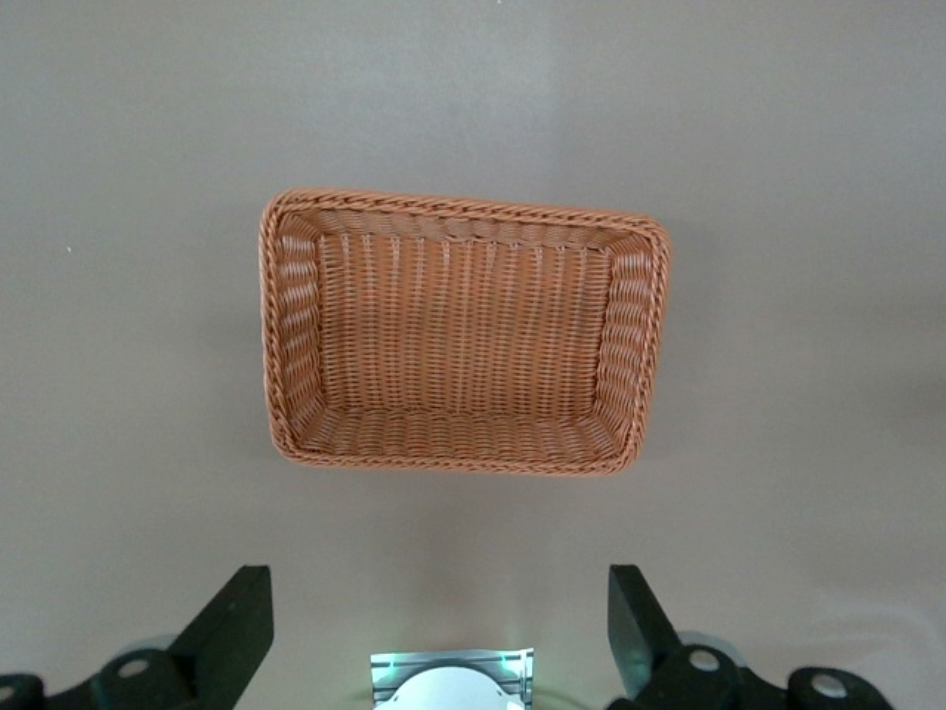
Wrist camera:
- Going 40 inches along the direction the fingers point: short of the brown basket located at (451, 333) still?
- Nope
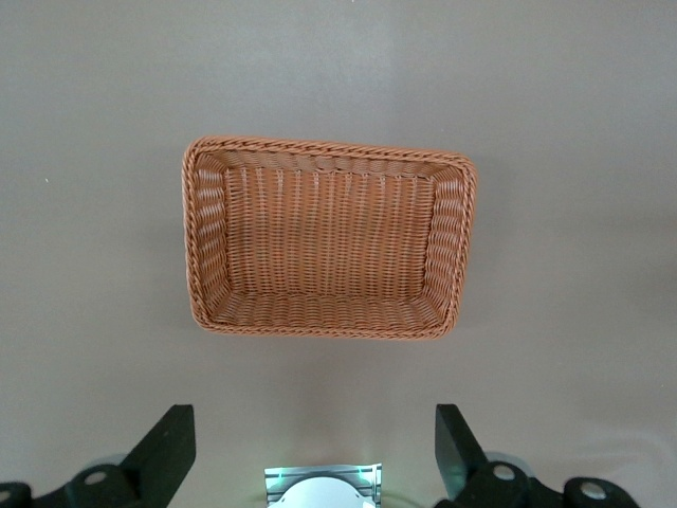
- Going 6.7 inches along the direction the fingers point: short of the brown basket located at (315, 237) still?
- Yep
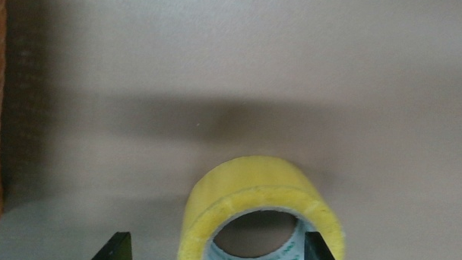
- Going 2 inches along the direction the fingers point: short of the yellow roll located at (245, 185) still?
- Nope
